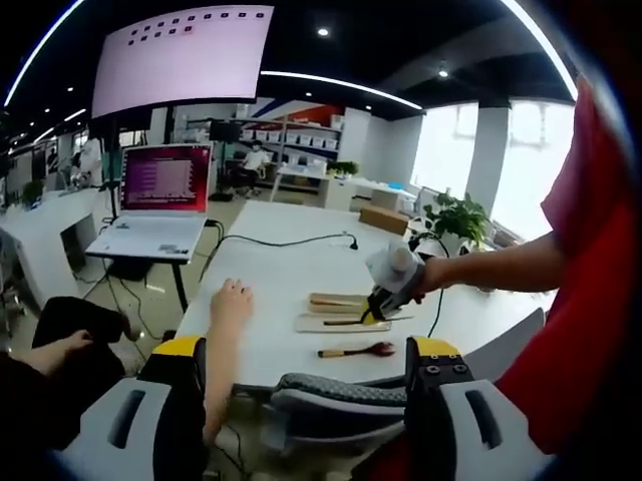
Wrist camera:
Would you say the surface at [406, 117] or the surface at [171, 154] is farther from the camera?

The surface at [406, 117]

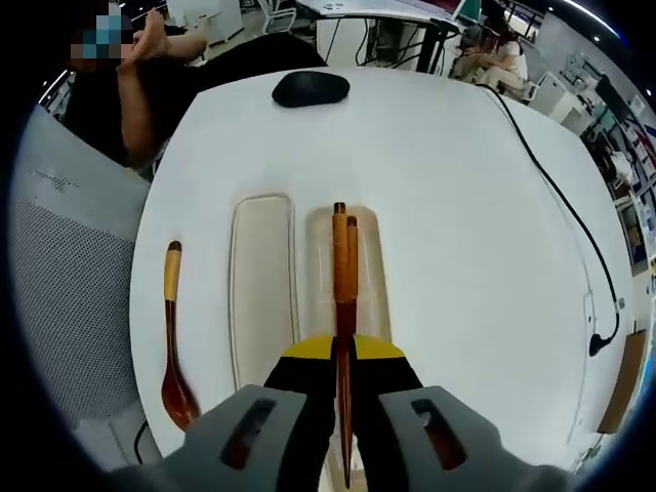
Would you say the surface at [291, 274] or the surface at [371, 81] is farther from the camera?

The surface at [371, 81]

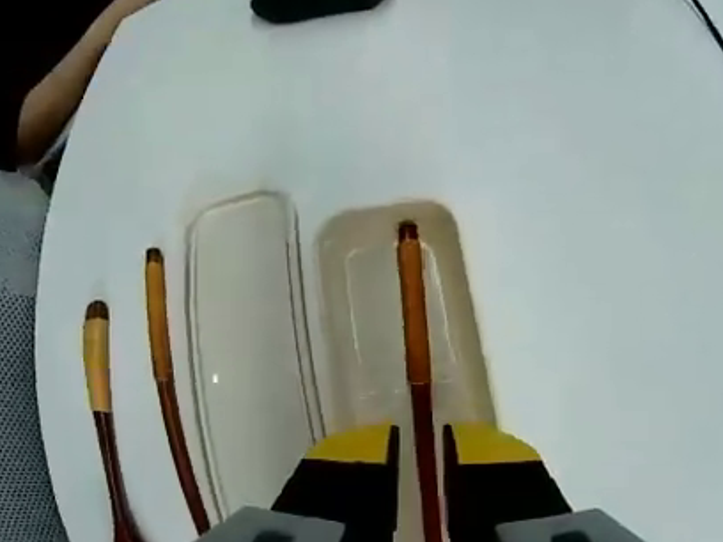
Would you say the surface at [573, 431] or the surface at [110, 280] is farther from the camera?

The surface at [110, 280]

